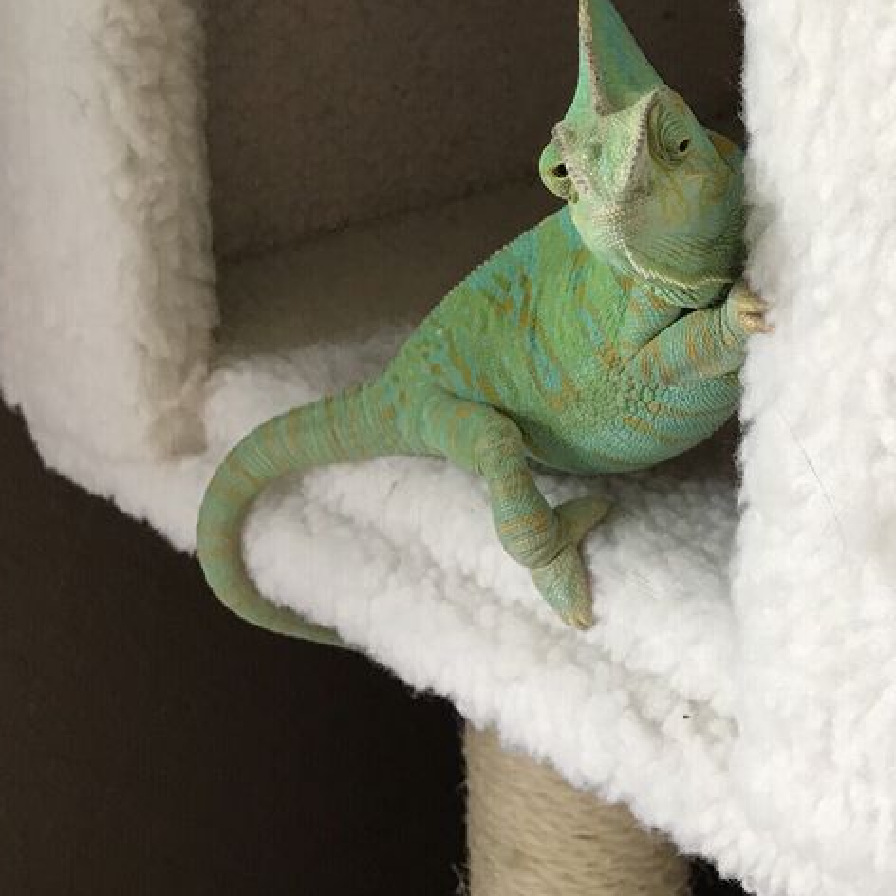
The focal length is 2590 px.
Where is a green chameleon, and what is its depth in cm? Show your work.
Pixel: (549, 338)
Edges: (270, 629), (731, 145)
Size in the image = √((731 − 270)² + (629 − 145)²) = 668 px
True size ≈ 17.0 cm
Distance = focal length × true size ÷ size in the image = 2590 × 17.0 ÷ 668 = 65.9 cm
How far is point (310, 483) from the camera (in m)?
0.74
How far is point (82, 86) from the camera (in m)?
0.75
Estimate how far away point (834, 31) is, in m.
0.56
